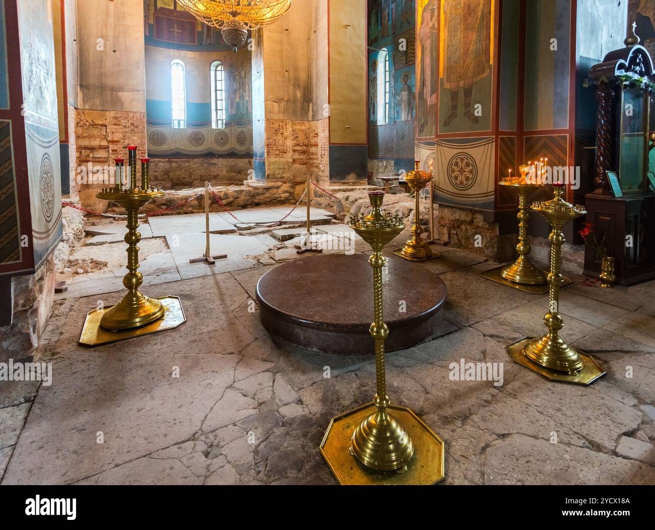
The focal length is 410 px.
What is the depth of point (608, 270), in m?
4.574
